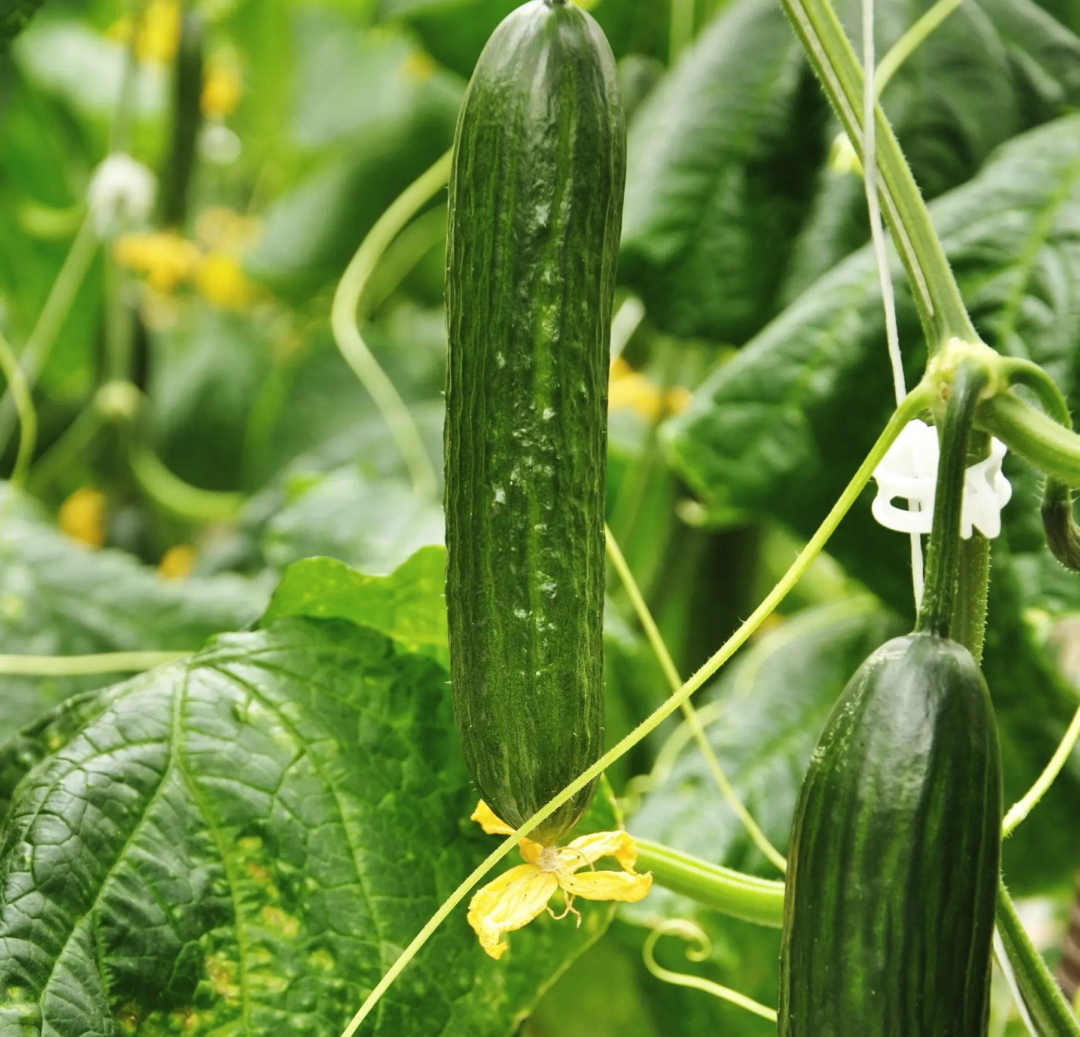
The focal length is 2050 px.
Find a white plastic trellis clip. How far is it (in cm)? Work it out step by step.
Position in the image: (923, 484)
Endpoints: (873, 473), (1009, 499)
Size in the image = √((1009 - 873)² + (499 - 473)²) = 138 px
Real size ≈ 2.4 cm
Depth = focal length · real size / size in the image = 2050 · 2.4 / 138 = 35.7 cm
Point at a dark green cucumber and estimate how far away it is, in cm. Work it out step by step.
Position in the image: (903, 817)
Endpoints: (870, 1033), (968, 363)
Size in the image = √((968 - 870)² + (1033 - 363)²) = 677 px
Real size ≈ 10.5 cm
Depth = focal length · real size / size in the image = 2050 · 10.5 / 677 = 31.8 cm
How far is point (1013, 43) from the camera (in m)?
0.552
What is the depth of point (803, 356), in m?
0.476
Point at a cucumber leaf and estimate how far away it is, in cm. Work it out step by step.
Position in the image: (756, 740)
Endpoints: (630, 915), (860, 597)
Size in the image = √((860 - 630)² + (915 - 597)²) = 392 px
Real size ≈ 10.8 cm
Depth = focal length · real size / size in the image = 2050 · 10.8 / 392 = 56.5 cm
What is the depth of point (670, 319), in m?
0.530
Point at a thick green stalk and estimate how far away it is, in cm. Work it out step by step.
Position in the image: (949, 502)
Endpoints: (932, 633), (967, 361)
Size in the image = √((967 - 932)² + (633 - 361)²) = 274 px
Real size ≈ 4.3 cm
Depth = focal length · real size / size in the image = 2050 · 4.3 / 274 = 32.2 cm
